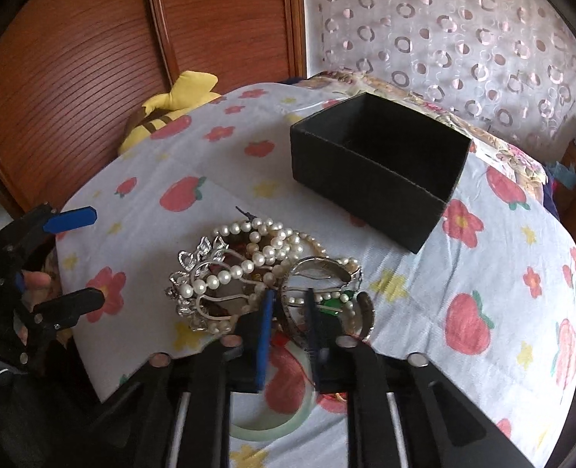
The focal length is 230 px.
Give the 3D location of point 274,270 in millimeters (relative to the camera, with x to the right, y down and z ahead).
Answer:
(-8, 22, 139)

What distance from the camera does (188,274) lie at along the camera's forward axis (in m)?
0.13

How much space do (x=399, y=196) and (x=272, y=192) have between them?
0.11 meters

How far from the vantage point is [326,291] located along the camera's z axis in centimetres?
14.3

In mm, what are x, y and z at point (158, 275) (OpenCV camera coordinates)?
(-103, 33, 163)

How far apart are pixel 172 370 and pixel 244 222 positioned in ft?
0.36

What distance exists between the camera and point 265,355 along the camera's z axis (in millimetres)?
75

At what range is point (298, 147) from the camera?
0.572 feet

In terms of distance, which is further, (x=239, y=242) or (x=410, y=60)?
(x=410, y=60)

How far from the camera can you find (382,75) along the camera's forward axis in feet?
5.04

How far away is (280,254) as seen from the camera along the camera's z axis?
14.4cm

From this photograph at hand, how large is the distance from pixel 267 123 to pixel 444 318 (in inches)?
11.69

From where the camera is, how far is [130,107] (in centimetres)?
59.0

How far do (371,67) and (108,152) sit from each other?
1985mm

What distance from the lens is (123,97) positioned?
21.36 inches

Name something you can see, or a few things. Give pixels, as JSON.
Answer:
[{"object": "silver bangle", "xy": [320, 271]}]

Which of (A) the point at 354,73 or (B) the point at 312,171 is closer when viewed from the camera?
(B) the point at 312,171

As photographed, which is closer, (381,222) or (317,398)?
(317,398)
